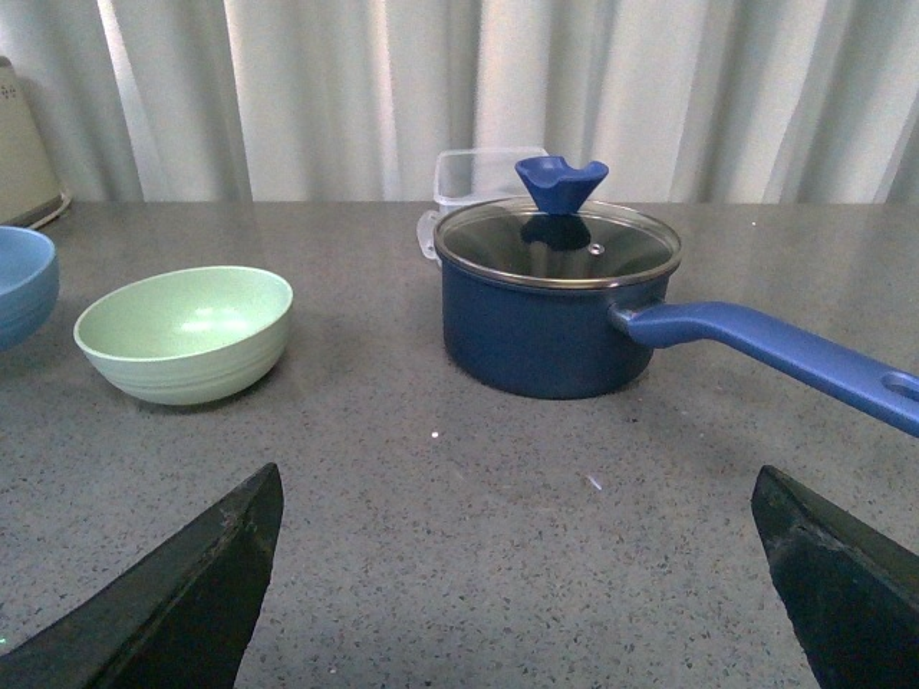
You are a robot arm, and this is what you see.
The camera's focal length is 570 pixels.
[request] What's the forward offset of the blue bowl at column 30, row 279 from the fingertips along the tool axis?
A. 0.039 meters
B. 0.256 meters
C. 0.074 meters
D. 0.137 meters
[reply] B.
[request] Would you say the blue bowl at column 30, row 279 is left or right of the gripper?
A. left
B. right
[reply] A.
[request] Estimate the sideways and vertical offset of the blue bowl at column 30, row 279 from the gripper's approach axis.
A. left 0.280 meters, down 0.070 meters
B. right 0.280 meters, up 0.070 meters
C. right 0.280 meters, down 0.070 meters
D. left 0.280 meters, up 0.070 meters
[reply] A.
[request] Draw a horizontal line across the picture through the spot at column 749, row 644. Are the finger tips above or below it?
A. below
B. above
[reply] B.
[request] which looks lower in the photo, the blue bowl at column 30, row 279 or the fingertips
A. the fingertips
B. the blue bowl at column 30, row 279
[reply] A.
